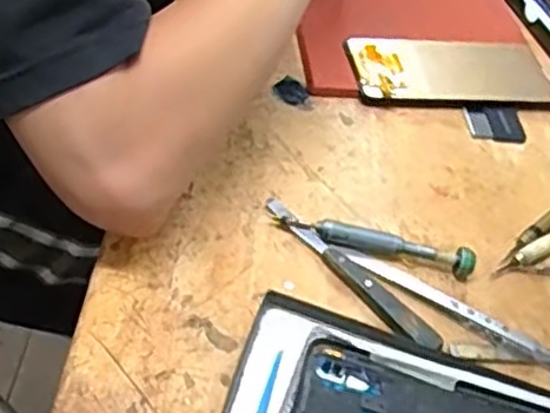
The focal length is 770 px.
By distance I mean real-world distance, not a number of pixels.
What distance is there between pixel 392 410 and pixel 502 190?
0.719ft

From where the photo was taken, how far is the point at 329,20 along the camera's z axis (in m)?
0.637

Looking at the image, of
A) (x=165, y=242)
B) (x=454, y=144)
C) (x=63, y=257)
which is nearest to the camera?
(x=165, y=242)

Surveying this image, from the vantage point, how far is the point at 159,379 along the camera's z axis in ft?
1.360

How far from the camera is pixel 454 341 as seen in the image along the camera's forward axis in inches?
18.18

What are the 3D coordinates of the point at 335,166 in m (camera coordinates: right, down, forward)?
(0.040, -0.028, 0.544)

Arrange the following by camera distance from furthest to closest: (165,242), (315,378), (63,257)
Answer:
1. (63,257)
2. (165,242)
3. (315,378)

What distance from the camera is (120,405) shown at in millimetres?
400

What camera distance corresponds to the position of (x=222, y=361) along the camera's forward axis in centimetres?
42.8

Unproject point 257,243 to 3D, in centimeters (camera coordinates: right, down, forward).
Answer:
(-1.2, 2.3, 48.7)

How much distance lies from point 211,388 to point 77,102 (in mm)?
167

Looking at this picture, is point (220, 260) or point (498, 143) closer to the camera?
point (220, 260)

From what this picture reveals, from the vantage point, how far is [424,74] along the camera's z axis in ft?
2.002

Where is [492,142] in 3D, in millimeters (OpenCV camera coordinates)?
(157, -48, 589)

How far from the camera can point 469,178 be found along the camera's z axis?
22.01 inches

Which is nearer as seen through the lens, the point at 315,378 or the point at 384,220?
the point at 315,378

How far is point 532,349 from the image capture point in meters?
0.467

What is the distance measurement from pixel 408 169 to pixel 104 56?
9.57 inches

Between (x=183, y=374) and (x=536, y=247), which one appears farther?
(x=536, y=247)

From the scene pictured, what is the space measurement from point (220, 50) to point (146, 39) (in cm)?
4.2

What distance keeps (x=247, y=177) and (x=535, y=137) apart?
0.228 metres

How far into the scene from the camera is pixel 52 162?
40.4 centimetres

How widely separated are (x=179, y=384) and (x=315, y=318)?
84 millimetres
